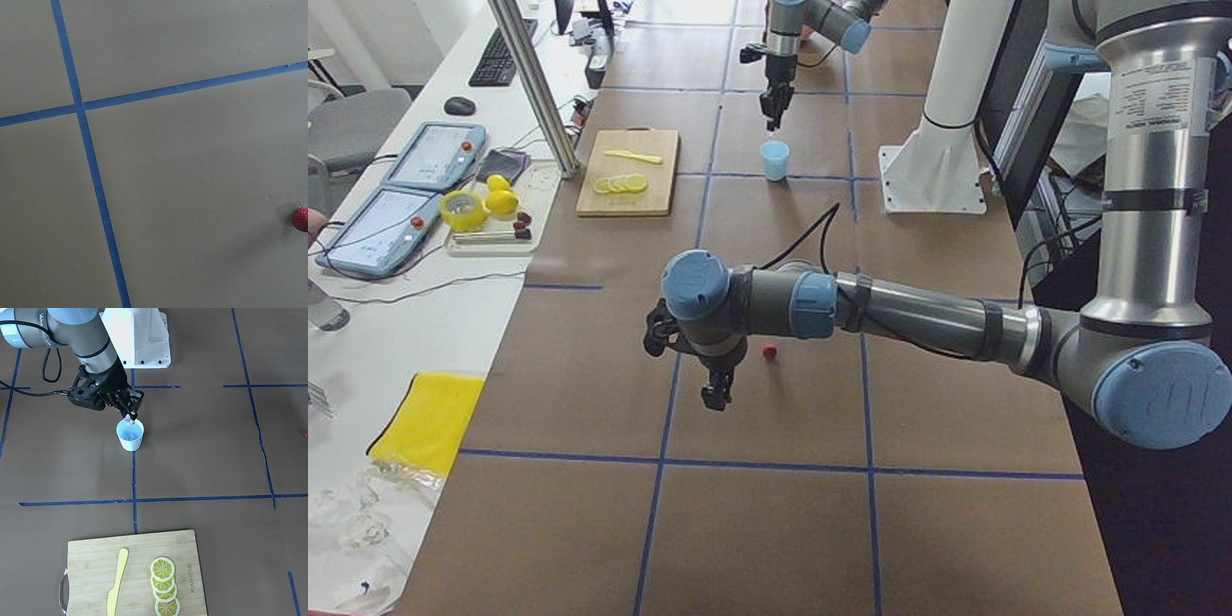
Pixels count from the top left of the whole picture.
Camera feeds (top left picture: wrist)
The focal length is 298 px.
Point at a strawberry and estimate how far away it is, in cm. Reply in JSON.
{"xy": [305, 219], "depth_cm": 36.6}
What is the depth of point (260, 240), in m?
0.387
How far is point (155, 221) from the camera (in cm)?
36.5
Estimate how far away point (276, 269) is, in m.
0.392
